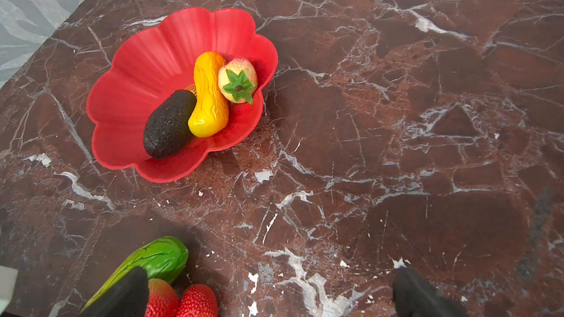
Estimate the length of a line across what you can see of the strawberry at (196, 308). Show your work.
Actual size ≈ 3.4 cm
Edge pixels: (180, 303), (217, 316)
Size in pixels = √((217 − 180)² + (316 − 303)²) = 39 px
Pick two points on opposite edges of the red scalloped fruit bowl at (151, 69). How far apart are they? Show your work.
Actual size ≈ 24.6 cm
Edge pixels: (91, 147), (267, 38)
Size in pixels = √((267 − 91)² + (147 − 38)²) = 207 px
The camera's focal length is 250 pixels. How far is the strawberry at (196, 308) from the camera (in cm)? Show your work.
Depth = focal length × actual size ÷ size in pixels = 250 × 3.4 ÷ 39 = 21.8 cm
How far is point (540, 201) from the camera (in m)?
0.230
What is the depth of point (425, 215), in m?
0.243
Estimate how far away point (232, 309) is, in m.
0.240
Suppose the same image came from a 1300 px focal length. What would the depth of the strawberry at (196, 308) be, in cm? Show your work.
Depth = focal length × actual size ÷ size in pixels = 1300 × 3.4 ÷ 39 = 113.3 cm
